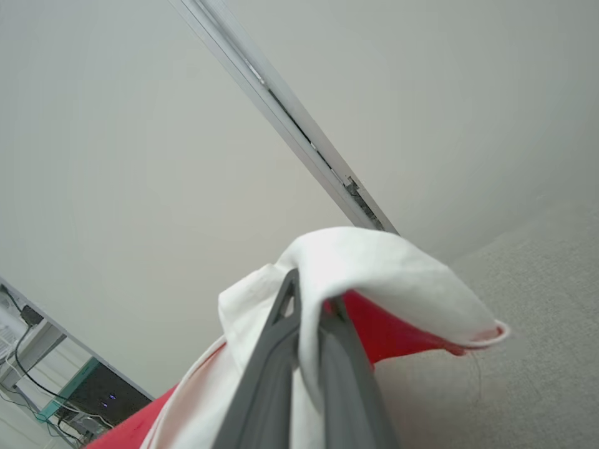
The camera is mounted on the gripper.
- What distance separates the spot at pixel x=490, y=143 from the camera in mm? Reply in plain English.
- The distance from the camera to the spot at pixel x=490, y=143 comes out to 552 millimetres.
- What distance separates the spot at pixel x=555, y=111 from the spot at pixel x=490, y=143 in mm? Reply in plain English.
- In the real scene, the spot at pixel x=555, y=111 and the spot at pixel x=490, y=143 are separated by 110 millimetres, point to point.
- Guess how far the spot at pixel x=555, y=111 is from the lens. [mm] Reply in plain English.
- The camera is separated from the spot at pixel x=555, y=111 by 507 millimetres.
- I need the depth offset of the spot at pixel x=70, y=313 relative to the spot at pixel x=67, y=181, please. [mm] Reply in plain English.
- The distance from the camera to the spot at pixel x=70, y=313 exceeds that to the spot at pixel x=67, y=181 by 203 millimetres.
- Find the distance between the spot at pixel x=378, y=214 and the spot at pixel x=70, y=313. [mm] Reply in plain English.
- A string stretched from the spot at pixel x=378, y=214 to the spot at pixel x=70, y=313 would measure 952 millimetres.
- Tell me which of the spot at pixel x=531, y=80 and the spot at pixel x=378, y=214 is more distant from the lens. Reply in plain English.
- Between the spot at pixel x=531, y=80 and the spot at pixel x=378, y=214, the object deeper in the scene is the spot at pixel x=378, y=214.
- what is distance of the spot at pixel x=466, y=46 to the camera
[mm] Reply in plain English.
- The estimated depth of the spot at pixel x=466, y=46 from the camera is 500 millimetres.
